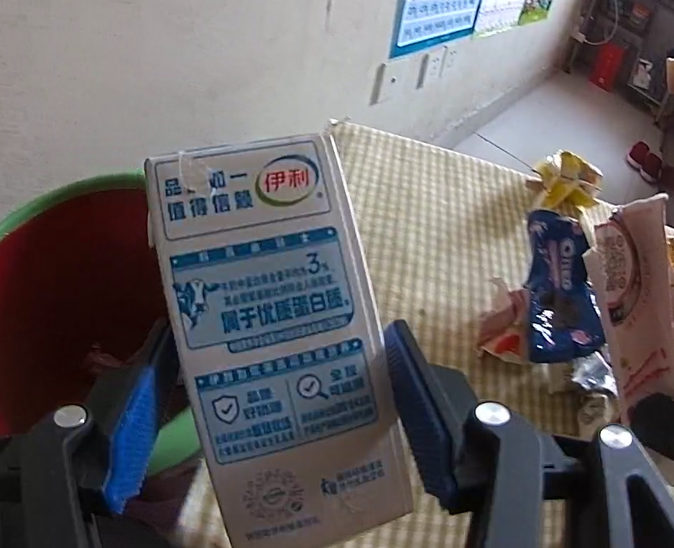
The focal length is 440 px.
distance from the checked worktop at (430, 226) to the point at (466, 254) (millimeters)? about 43 mm
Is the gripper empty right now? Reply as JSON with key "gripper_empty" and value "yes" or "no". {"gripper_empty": "no"}
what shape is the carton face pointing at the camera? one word Rectangular
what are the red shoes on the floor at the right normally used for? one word Walking
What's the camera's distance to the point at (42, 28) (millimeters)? about 293 mm
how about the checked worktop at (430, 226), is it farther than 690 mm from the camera no
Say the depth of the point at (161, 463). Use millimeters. about 216 mm
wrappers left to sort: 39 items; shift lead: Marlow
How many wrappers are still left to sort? There are 39 items left to sort.
